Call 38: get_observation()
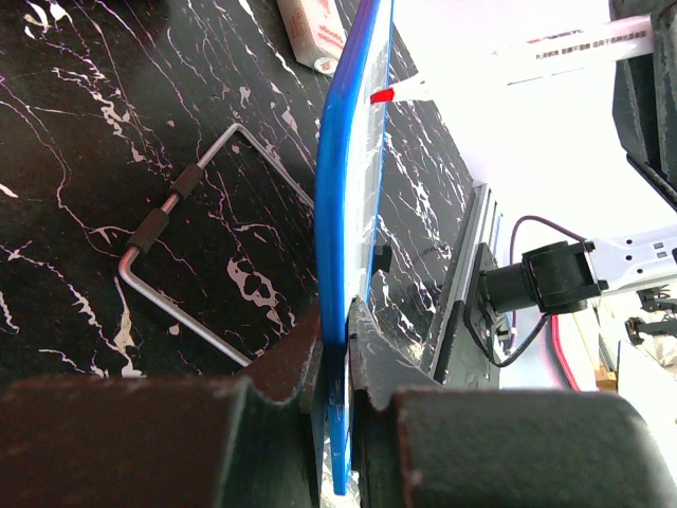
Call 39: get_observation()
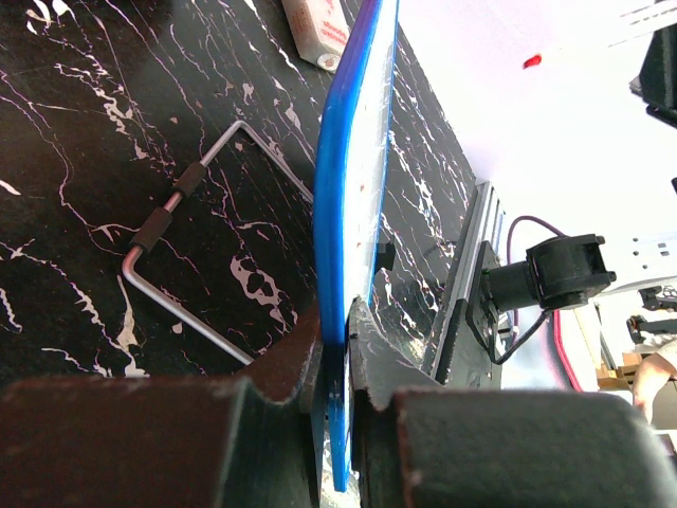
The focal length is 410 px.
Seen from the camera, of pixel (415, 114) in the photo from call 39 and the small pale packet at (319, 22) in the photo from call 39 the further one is pixel (415, 114) in the photo from call 39.
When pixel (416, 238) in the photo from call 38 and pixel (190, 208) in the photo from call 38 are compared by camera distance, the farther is pixel (416, 238) in the photo from call 38.
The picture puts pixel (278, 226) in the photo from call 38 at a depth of 0.30 m.
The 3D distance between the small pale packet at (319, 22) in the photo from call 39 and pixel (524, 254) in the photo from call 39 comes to 0.68 m.
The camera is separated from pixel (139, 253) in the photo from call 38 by 0.21 m.
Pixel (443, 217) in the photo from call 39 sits 0.56 m from the camera.
